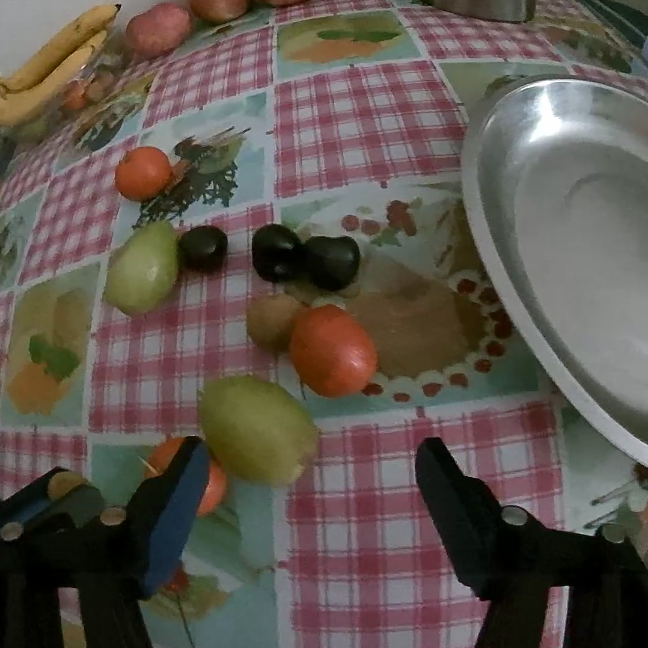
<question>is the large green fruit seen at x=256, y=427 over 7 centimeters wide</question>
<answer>no</answer>
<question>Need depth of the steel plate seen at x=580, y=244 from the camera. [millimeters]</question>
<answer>about 148 millimeters</answer>
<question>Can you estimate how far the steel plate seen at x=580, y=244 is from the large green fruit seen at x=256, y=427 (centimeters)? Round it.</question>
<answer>about 18 centimeters</answer>
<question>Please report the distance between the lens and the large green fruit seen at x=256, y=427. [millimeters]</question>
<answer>about 130 millimeters</answer>
